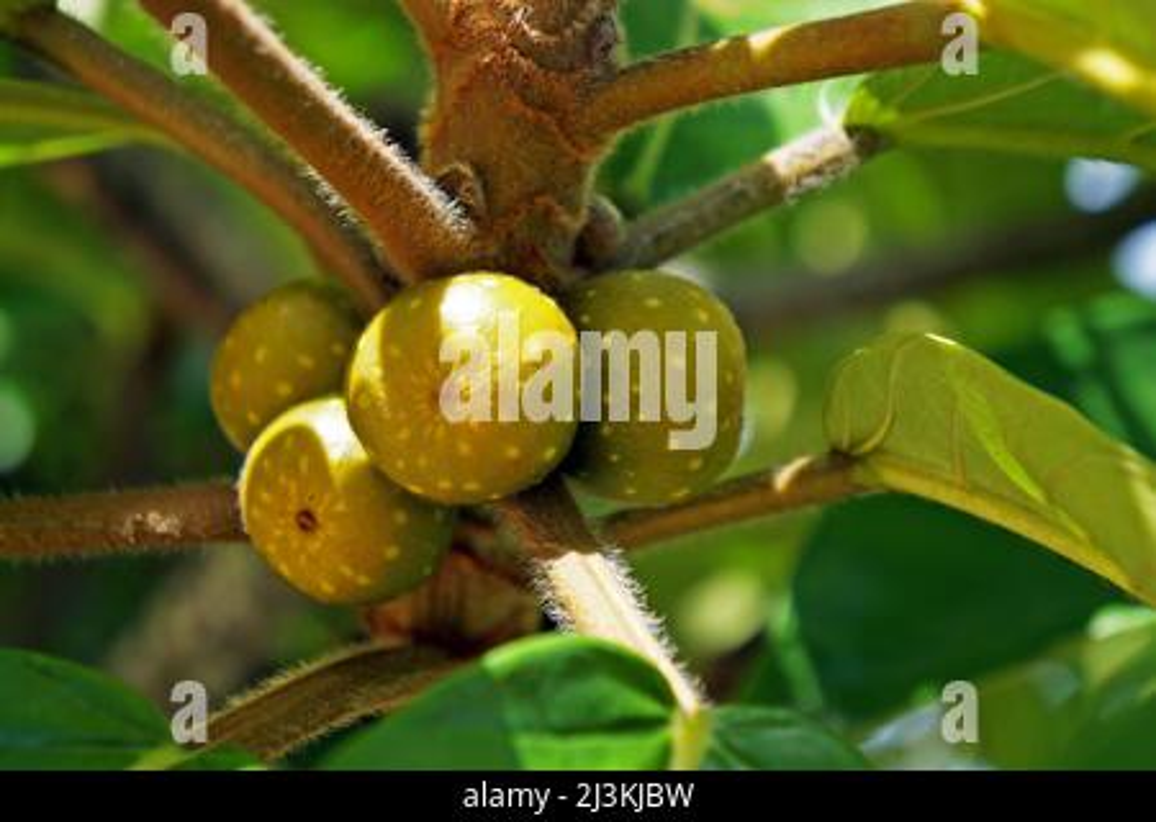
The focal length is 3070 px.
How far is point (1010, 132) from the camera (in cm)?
32.9
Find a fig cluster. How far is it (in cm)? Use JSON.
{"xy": [463, 412], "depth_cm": 28.4}
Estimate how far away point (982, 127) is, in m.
0.330
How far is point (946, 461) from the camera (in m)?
0.294
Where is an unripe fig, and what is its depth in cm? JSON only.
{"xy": [466, 389], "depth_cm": 28.4}
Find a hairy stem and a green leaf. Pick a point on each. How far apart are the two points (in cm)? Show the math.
Hairy stem: at (743, 196), depth ≈ 32.0 cm
Green leaf: at (527, 715), depth ≈ 24.7 cm
Offset across the image ≈ 5.1 cm
Depth offset = 32.0 - 24.7 = 7.3 cm
Total distance = sqrt(offset across the image^2 + depth offset^2) = sqrt(5.1^2 + 7.3^2) = 8.9 cm
